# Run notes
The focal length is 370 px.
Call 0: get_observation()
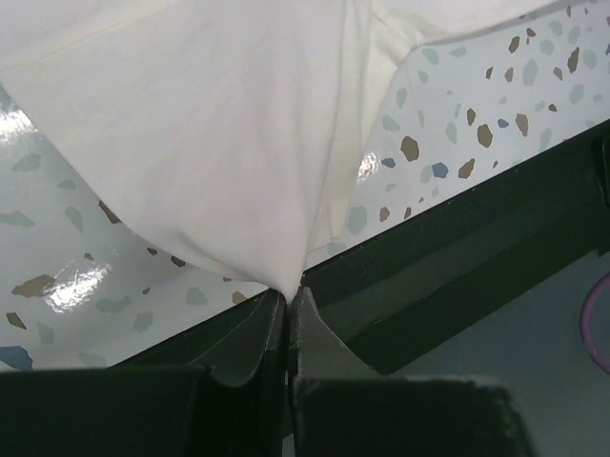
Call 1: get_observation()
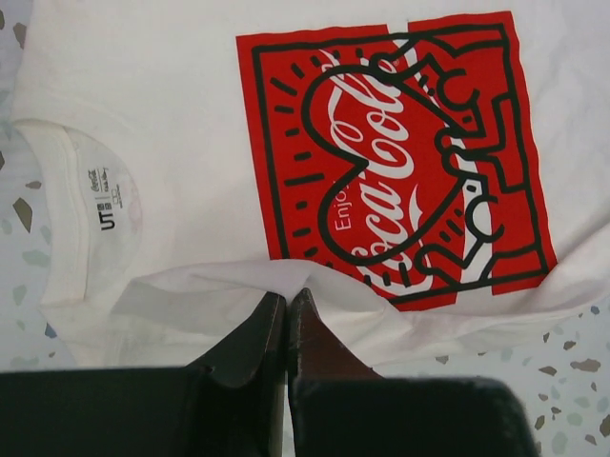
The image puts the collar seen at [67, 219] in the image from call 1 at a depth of 283 millimeters.
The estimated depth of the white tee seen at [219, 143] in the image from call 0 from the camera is 213 millimeters.
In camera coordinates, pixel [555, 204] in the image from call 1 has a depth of 342 millimeters.
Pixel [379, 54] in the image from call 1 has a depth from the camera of 321 millimeters.
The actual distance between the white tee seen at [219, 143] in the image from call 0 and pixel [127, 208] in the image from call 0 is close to 64 millimeters.
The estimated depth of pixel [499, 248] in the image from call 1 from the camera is 333 millimeters.
